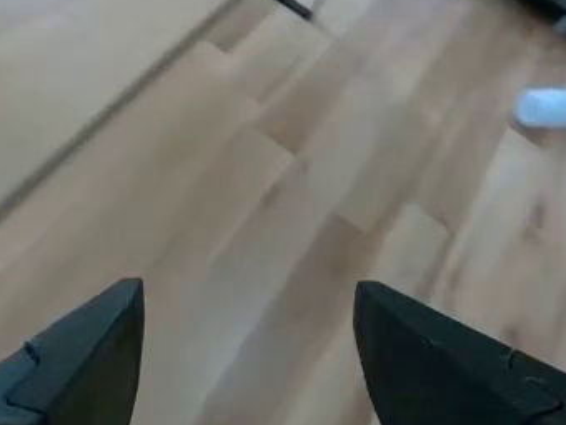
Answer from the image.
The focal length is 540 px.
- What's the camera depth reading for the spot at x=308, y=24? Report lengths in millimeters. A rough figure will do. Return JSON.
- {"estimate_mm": 483}
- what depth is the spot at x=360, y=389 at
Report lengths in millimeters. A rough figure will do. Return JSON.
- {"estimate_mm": 339}
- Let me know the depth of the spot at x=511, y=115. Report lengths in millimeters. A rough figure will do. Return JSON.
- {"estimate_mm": 520}
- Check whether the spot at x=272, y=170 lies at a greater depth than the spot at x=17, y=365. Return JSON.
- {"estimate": true}
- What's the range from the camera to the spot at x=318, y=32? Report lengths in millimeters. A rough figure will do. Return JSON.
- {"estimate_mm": 483}
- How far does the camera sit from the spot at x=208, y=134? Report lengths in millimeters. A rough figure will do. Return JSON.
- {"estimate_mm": 387}
